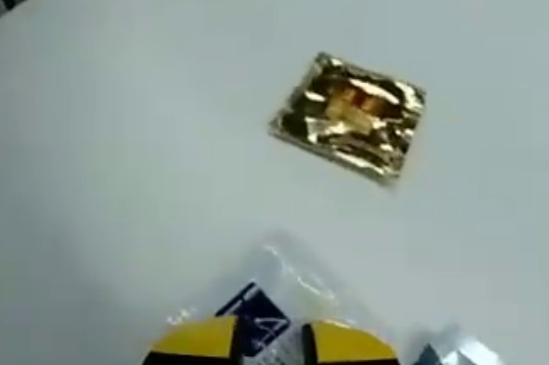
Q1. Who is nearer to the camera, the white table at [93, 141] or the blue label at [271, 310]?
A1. For the white table at [93, 141] versus the blue label at [271, 310], closer to the camera is the blue label.

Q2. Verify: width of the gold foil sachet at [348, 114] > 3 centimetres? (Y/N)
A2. Y

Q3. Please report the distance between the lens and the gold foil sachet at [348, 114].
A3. The camera sees the gold foil sachet at [348, 114] at a depth of 17.3 centimetres.

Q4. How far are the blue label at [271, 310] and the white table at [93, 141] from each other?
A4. A straight line from the blue label at [271, 310] to the white table at [93, 141] would be 11.9 centimetres long.

